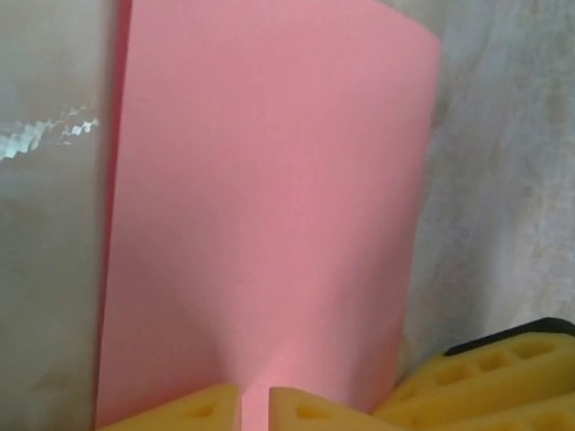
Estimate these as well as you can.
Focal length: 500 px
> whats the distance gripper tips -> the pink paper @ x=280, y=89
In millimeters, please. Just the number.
62
